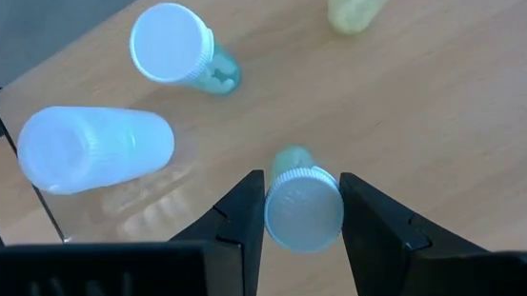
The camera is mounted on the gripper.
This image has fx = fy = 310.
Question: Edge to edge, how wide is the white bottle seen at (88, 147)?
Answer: Around 0.030 m across.

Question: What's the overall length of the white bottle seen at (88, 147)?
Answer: It measures roughly 0.065 m.

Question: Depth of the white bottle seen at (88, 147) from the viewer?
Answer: The camera is 0.107 m from the white bottle seen at (88, 147).

